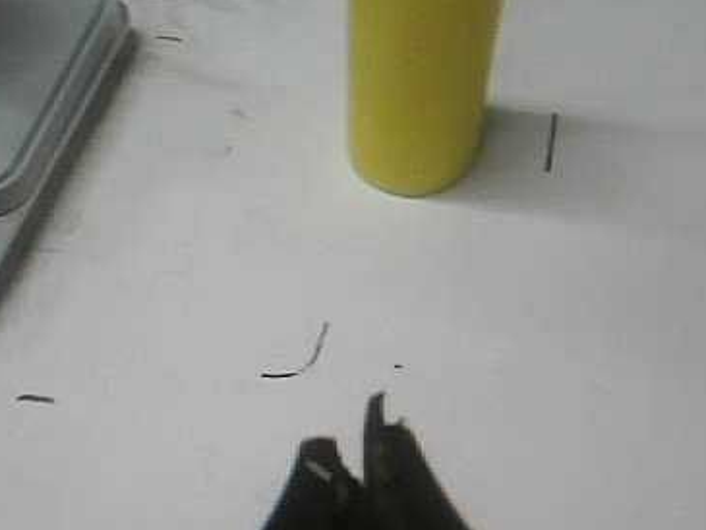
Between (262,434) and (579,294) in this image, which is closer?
(262,434)

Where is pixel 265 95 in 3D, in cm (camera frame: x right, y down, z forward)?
(-4.4, -8.6, 48.4)

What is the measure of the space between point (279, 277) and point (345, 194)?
5.5 cm

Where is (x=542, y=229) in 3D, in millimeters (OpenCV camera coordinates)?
(87, -16, 437)

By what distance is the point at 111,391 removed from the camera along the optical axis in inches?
15.39

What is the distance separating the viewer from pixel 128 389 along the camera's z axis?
0.392 meters

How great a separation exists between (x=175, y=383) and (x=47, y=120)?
13.4 centimetres

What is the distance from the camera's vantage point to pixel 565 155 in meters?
0.462

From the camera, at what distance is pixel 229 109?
0.478m

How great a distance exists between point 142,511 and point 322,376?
8.8 cm

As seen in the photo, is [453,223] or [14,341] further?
[453,223]

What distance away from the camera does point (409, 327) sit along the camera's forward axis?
0.408 m

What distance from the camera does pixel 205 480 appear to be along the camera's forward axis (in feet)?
1.215

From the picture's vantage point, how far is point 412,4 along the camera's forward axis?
350 millimetres

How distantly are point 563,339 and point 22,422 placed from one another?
0.225 meters

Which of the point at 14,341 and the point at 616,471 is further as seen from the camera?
the point at 14,341

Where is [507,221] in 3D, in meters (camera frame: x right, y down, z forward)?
(0.071, -0.020, 0.440)

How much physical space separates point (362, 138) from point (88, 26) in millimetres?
147

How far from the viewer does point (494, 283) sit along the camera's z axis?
421mm

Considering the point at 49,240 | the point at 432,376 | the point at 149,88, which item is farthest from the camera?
the point at 149,88

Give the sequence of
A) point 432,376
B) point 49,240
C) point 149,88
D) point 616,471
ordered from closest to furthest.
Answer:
point 616,471 → point 432,376 → point 49,240 → point 149,88

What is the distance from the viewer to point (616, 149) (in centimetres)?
46.4

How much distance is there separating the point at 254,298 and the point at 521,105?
17.2cm
